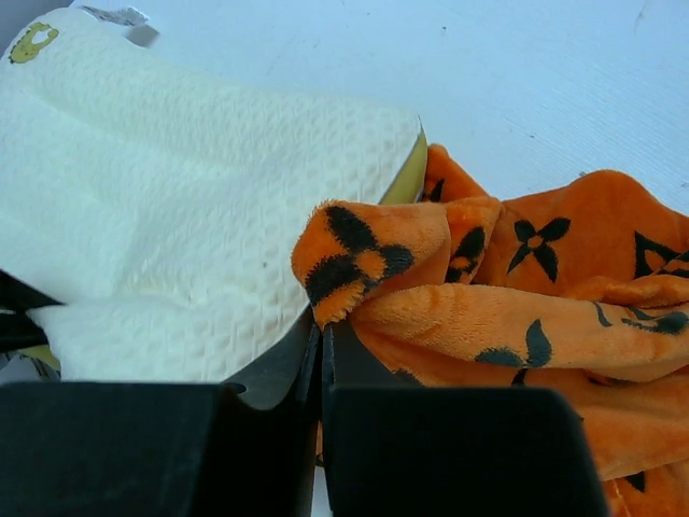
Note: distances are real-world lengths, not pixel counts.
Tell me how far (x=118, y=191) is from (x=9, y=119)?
180mm

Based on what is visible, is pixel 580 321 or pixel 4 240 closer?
pixel 580 321

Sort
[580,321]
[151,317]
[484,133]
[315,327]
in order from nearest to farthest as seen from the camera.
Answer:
[315,327] → [580,321] → [151,317] → [484,133]

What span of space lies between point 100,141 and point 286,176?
22.4 cm

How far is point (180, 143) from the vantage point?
1.227 ft

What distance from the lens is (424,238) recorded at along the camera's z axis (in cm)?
15.5

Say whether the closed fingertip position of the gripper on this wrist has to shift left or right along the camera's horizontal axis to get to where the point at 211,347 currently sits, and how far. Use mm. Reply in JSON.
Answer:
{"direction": "left", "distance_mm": 74}

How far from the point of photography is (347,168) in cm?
29.1

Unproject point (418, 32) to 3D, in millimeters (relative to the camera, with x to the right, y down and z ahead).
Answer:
(77, -242, 437)

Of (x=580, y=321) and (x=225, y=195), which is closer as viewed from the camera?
(x=580, y=321)

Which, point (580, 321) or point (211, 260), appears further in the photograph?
point (211, 260)

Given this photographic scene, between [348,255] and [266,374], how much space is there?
57mm

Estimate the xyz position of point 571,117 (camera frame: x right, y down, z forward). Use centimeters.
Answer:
(20.1, -13.1, 37.1)

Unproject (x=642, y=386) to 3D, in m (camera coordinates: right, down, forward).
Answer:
(0.183, 0.074, 0.256)

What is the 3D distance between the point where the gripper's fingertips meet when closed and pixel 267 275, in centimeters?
11.8

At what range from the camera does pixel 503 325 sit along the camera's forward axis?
0.183 m

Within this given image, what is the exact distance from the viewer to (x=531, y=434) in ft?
0.103

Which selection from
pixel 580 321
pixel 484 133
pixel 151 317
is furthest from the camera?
pixel 484 133

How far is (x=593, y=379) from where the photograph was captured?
0.255 metres

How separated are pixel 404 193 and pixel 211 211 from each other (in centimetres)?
14.4

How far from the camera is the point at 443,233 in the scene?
16.7 centimetres

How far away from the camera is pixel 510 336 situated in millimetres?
185

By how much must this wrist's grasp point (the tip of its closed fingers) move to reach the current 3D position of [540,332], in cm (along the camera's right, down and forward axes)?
(9.9, 1.5, 4.9)

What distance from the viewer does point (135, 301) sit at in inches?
11.64

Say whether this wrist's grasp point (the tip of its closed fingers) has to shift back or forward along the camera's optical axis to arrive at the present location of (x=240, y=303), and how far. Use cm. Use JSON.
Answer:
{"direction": "forward", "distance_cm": 11.0}

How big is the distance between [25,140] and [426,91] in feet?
1.349

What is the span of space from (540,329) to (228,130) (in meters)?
0.287
